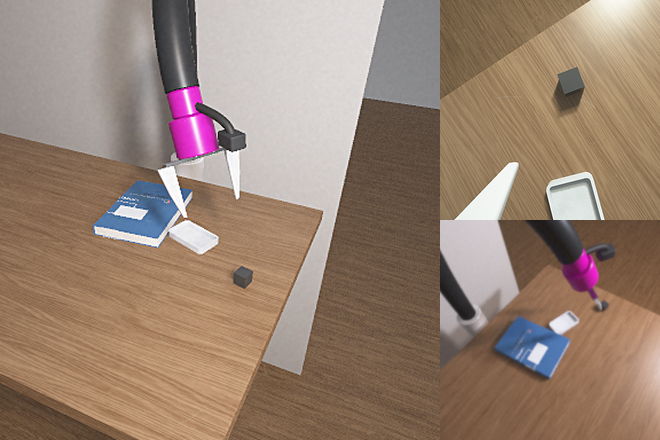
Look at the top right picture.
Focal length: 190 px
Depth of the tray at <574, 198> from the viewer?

Roughly 23 centimetres.

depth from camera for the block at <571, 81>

Roughly 22 centimetres.

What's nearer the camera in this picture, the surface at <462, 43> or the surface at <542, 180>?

The surface at <542, 180>.

